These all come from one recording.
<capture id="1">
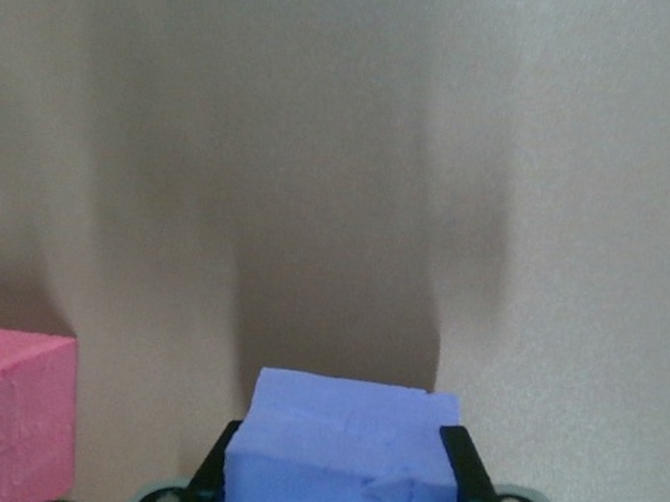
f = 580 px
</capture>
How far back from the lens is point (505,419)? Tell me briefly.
Roughly 20.0 cm from the viewpoint.
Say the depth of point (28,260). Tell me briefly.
Depth: 22.5 cm.
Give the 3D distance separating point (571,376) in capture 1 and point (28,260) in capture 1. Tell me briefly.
It's about 20.3 cm.
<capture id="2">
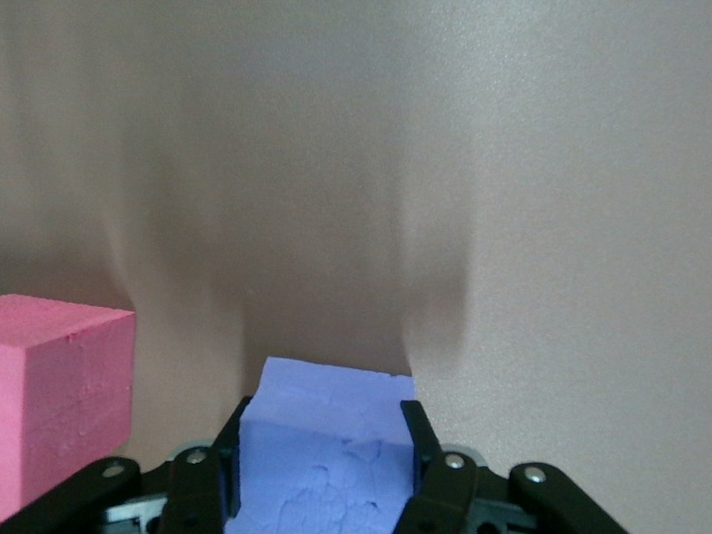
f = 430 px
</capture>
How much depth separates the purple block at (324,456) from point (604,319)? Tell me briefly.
Depth difference is 5.2 cm.
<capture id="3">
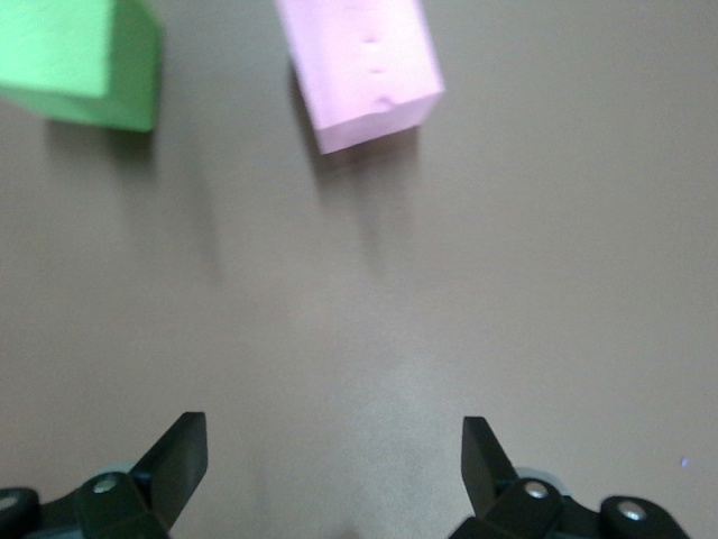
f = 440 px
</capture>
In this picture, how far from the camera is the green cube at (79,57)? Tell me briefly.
It's about 18.5 cm away.
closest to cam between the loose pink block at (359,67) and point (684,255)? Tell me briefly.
The loose pink block at (359,67) is nearer the lens.
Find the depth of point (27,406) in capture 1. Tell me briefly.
That's 20.0 cm.
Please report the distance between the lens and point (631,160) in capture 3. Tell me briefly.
Approximately 26.7 cm.
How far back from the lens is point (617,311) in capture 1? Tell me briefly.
Close to 19.0 cm.
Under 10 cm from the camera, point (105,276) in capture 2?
no
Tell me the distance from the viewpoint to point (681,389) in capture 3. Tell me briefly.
28.5 cm, roughly.
